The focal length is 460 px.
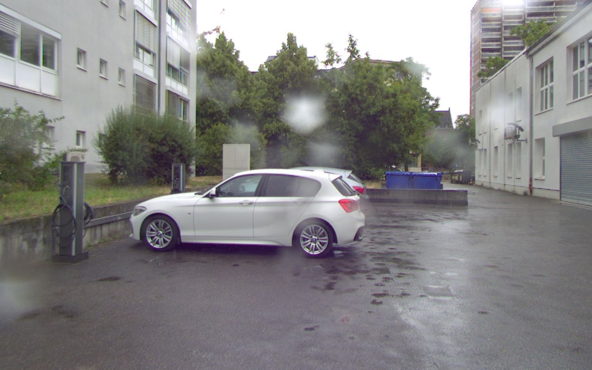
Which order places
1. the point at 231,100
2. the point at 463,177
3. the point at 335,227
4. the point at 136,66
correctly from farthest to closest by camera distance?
the point at 463,177
the point at 231,100
the point at 136,66
the point at 335,227

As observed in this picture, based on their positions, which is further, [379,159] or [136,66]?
[379,159]

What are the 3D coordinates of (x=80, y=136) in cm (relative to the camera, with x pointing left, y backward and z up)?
(853, -1823, 185)

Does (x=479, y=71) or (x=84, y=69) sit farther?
(x=479, y=71)

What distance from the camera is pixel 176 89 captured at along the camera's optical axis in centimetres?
2889

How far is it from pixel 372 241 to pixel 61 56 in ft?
44.7

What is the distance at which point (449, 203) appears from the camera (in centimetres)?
1735

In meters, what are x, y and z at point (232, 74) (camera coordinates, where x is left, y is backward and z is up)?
(5.79, -41.20, 9.66)

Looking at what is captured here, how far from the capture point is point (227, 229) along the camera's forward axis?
7.84 metres

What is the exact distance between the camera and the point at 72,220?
6.97 metres

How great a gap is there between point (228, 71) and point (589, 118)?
29.8 m

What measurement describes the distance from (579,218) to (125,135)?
1377 centimetres

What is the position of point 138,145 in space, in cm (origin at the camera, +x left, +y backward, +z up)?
(466, -1364, 115)

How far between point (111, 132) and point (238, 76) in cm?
2735

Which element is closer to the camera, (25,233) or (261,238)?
(25,233)

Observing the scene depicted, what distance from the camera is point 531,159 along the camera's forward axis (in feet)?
90.4

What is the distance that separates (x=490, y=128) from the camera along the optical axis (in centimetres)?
3738

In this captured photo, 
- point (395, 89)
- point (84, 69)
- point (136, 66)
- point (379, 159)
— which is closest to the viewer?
point (84, 69)

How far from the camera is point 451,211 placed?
15495mm

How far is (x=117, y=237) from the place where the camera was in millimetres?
9083

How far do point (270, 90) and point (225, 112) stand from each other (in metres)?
5.60

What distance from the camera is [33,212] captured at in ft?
24.1

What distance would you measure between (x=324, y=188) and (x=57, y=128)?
41.5 ft
